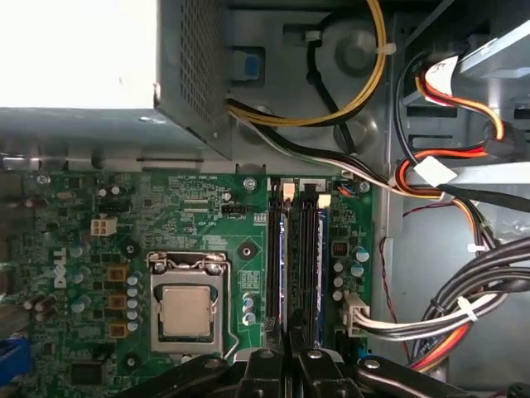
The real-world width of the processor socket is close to 33 mm.
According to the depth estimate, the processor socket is 207 mm from the camera.
